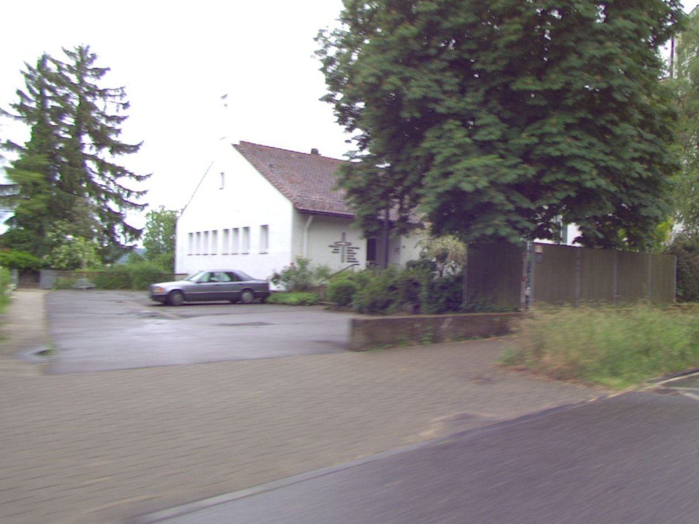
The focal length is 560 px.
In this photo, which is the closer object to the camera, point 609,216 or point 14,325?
point 14,325

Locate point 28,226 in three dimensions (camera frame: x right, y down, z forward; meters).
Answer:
(-23.48, -2.45, 43.53)

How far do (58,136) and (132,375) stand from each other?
140ft

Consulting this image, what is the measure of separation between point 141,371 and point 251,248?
20.6m

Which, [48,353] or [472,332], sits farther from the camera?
[472,332]

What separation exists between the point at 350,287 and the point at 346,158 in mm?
5569

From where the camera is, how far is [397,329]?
1024 cm

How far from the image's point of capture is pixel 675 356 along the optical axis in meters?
8.54

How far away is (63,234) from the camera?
42110mm

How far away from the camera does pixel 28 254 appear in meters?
41.0

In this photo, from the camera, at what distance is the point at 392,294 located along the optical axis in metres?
18.1

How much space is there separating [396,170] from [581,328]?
23.5 ft

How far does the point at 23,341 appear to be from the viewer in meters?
10.7

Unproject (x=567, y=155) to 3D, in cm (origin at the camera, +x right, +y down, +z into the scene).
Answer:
(507, -239, 1263)

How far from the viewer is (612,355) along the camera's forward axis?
8097 mm

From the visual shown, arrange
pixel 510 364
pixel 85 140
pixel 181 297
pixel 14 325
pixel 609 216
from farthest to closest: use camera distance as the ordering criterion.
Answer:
pixel 85 140
pixel 181 297
pixel 609 216
pixel 14 325
pixel 510 364

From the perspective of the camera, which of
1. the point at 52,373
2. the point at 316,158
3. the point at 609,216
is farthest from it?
the point at 316,158

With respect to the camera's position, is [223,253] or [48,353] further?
[223,253]

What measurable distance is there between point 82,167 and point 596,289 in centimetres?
3882

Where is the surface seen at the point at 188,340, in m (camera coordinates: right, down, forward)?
(-3.06, 1.45, 11.00)

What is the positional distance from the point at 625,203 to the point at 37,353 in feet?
49.5

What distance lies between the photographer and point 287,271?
24.0 metres

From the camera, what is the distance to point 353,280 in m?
22.9
